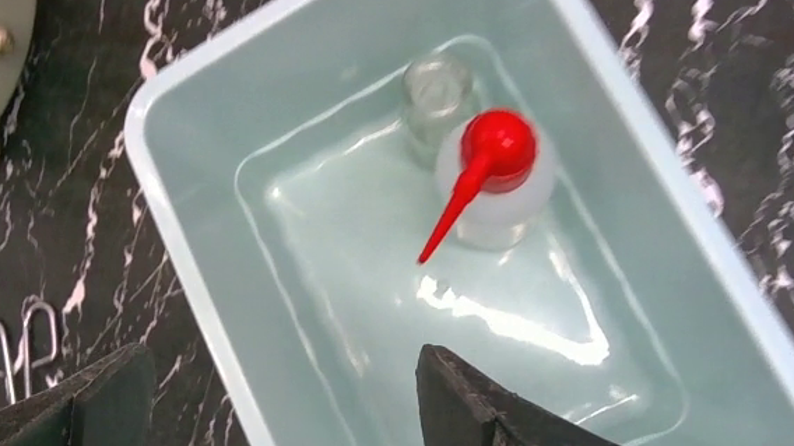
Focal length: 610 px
<question>do i go right to grab the bin at 208,281? Write 1 for yes and 0 for no.</question>
<answer>0</answer>
<question>How deep is the bin at 208,281 relative to the fingertips, in the gripper's pointing direction (inches)? Digits only.</question>
<answer>4.2</answer>
